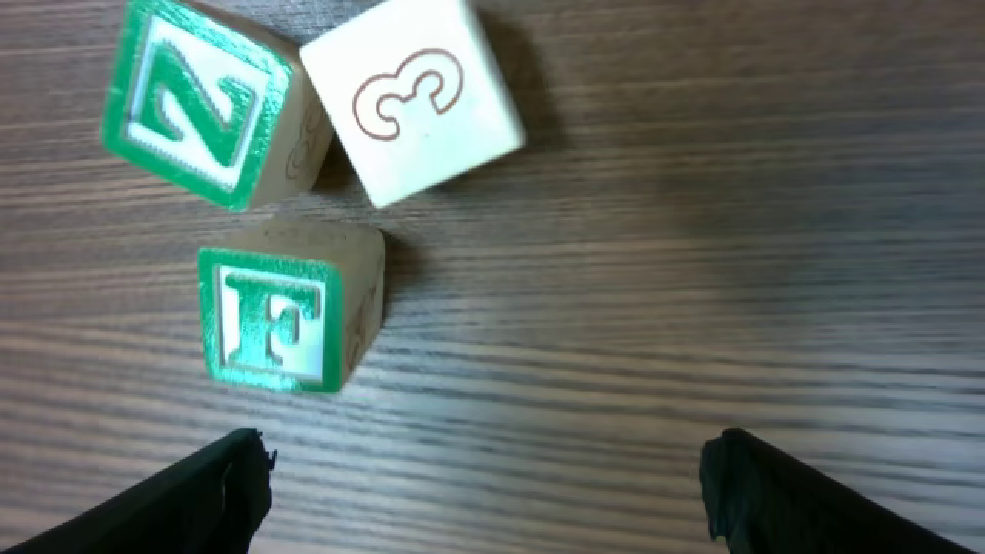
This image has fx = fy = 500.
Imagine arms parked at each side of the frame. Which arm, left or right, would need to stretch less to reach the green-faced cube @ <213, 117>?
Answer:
Left
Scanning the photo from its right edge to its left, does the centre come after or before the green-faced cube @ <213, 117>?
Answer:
Before
